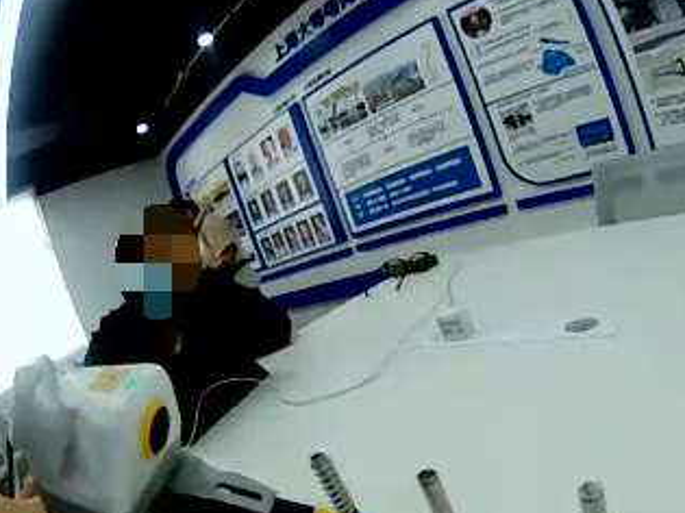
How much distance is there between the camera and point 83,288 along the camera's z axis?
423.1 cm

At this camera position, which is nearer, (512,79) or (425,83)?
(512,79)

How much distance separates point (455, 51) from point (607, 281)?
2.02 meters

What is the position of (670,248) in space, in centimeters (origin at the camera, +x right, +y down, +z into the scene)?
(52.0, -3.3, 60.0)

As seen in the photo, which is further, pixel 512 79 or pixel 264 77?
pixel 264 77

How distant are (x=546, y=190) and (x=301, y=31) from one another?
1987 mm

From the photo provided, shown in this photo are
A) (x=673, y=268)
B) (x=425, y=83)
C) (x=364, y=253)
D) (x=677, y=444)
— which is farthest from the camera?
(x=364, y=253)

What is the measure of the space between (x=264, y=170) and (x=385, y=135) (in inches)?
50.32

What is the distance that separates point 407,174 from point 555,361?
7.844 feet

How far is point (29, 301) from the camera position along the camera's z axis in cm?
380.6

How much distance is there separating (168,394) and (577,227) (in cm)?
226.2

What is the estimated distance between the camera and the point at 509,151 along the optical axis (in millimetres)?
2214

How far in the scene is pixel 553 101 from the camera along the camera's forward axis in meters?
1.96

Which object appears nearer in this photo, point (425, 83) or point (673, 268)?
point (673, 268)

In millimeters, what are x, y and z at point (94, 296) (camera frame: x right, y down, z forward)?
(-2617, 305, 4299)

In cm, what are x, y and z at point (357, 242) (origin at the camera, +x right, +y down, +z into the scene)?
(10.4, -9.9, 319.3)

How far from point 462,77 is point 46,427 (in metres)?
2.45

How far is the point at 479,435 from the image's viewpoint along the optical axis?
0.34 meters

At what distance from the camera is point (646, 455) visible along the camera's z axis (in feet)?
0.73

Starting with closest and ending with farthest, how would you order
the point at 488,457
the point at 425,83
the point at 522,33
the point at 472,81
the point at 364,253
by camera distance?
the point at 488,457 < the point at 522,33 < the point at 472,81 < the point at 425,83 < the point at 364,253

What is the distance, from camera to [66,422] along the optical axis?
160 mm

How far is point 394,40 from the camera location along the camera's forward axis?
247.0 centimetres

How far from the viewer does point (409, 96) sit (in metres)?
2.53
